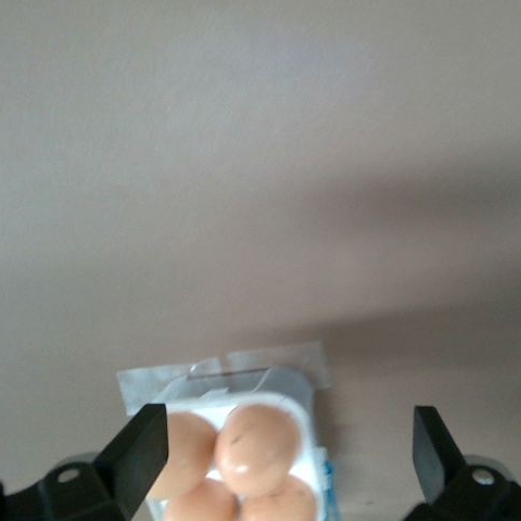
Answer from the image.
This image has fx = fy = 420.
In gripper coordinates, how is the eggs offset from the fingertips, in m?

left: 0.021, down: 0.035, forward: 0.041

